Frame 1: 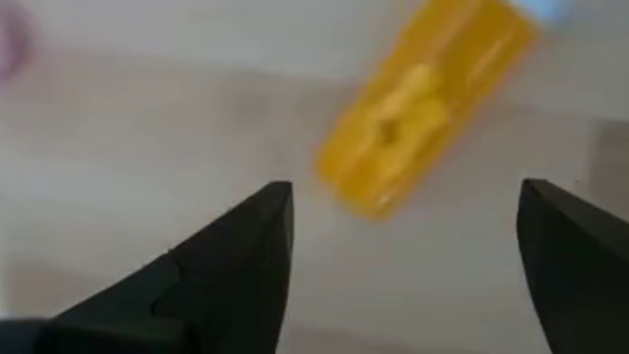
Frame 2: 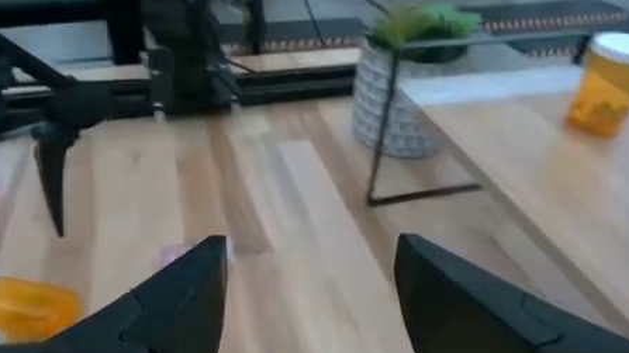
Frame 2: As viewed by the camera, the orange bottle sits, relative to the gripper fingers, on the right.
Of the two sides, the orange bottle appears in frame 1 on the right.
